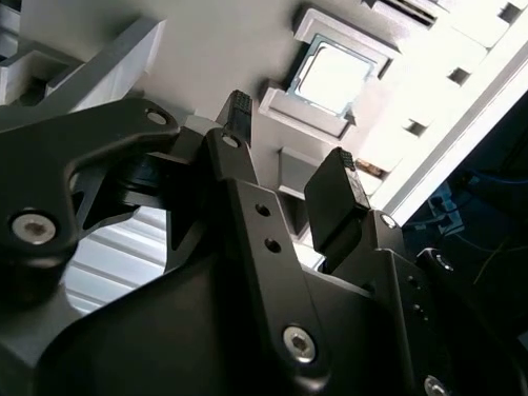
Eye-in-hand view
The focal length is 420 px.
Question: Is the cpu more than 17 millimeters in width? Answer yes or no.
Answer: Yes.

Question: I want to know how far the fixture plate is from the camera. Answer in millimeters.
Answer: ~225 millimeters.

